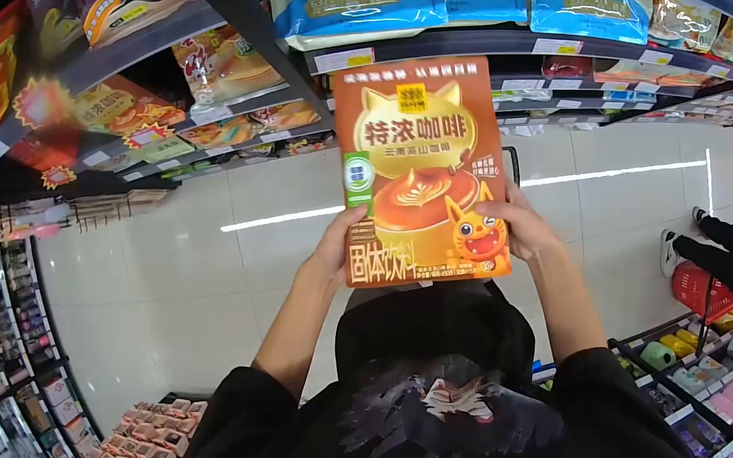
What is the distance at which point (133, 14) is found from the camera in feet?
0.842

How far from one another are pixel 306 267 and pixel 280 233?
0.980 meters

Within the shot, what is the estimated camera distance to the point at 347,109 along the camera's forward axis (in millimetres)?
404

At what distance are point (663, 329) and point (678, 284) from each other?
0.257 meters

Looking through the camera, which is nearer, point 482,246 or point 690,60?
point 482,246

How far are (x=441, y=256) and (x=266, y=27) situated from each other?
0.364 metres

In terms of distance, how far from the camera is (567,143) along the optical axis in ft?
4.241

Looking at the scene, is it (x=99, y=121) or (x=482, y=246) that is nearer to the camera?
(x=482, y=246)

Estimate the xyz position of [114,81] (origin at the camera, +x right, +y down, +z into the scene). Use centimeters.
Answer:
(-43.4, -24.6, 42.5)

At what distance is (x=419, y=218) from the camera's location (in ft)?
1.283

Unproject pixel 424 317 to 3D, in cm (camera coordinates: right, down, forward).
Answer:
(9.4, 14.5, 54.0)

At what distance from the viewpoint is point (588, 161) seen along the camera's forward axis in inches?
52.16

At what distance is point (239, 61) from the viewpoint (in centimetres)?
54.3

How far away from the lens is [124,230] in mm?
1546

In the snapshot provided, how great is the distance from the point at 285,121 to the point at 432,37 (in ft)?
1.734

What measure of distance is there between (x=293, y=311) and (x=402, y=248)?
0.537 feet

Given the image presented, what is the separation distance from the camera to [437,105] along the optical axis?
393mm

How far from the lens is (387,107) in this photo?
0.402m

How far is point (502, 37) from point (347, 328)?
1.908ft

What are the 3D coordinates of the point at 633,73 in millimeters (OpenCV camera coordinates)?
(667, -398, 603)
